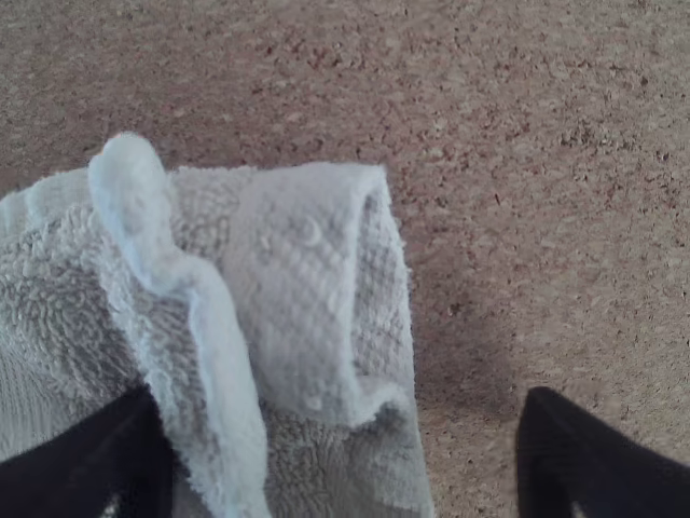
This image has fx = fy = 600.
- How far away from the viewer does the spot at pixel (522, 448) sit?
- 0.096 m
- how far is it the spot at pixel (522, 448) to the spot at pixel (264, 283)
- 0.053 m
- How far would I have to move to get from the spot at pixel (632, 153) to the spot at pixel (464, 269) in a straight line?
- 0.040 m
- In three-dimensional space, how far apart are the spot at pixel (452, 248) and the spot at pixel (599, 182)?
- 0.031 m
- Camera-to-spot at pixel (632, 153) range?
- 0.098 m
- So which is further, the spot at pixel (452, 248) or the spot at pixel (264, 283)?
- The spot at pixel (452, 248)
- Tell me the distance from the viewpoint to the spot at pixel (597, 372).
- 0.106 m
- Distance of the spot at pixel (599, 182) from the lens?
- 0.100 m
